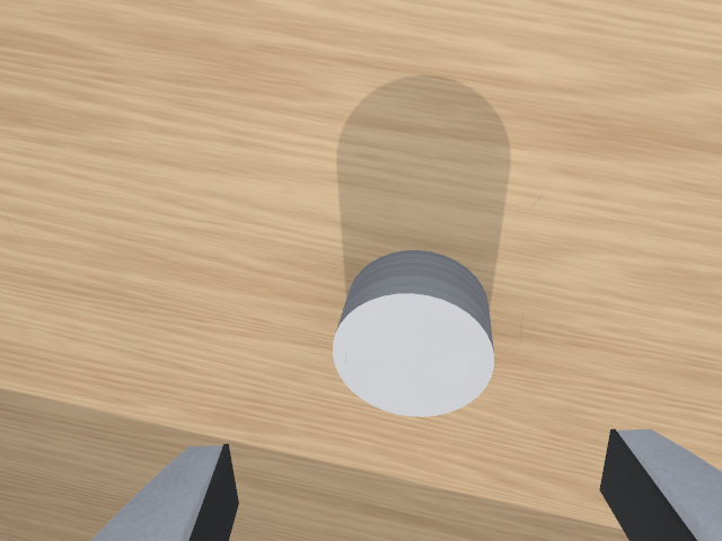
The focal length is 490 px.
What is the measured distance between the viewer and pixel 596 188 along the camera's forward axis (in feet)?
0.46

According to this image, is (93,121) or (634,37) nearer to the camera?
(634,37)

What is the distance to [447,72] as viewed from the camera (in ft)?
0.43

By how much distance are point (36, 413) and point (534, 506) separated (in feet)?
0.79

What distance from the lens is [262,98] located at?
0.14m

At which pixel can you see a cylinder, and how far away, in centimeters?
(415,335), 14.6 centimeters

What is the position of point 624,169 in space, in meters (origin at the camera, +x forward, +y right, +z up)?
(0.137, 0.073, 0.028)

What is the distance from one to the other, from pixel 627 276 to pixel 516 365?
0.162ft

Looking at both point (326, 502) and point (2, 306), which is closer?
point (2, 306)

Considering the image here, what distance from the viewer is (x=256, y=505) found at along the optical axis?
25.3 centimetres

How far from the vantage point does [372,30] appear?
128mm

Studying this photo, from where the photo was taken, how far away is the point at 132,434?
0.24 metres

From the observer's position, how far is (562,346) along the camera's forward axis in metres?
0.17

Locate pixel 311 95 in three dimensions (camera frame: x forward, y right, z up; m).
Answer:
(0.140, -0.014, 0.050)

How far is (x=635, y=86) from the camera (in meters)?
0.13

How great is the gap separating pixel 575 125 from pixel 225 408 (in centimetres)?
17.6

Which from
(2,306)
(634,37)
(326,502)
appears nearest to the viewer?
(634,37)

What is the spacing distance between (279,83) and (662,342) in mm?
148
